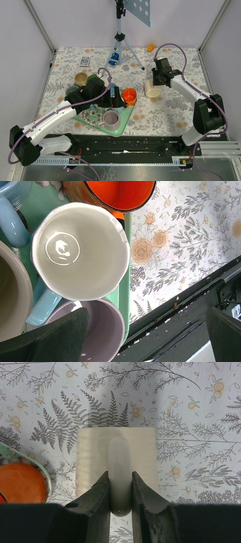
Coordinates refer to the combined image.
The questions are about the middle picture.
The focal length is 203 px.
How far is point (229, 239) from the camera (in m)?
0.46
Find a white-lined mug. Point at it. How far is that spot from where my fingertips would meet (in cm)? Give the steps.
Where the fingertips would meet: pixel (148, 309), depth ≈ 14.9 cm
White-lined mug: pixel (80, 257), depth ≈ 25.1 cm
Forward = object depth - fingertip depth = 25.1 - 14.9 = 10.2 cm
Right of the fingertips ≈ -8.6 cm
Down from the fingertips ≈ -5.1 cm
Straight-line distance = sqrt(forward^2 + right^2 + down^2) = sqrt(10.2^2 + (-8.6)^2 + (-5.1)^2) = 14.3 cm
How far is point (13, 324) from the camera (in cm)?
13.8
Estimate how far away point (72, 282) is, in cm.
19.5
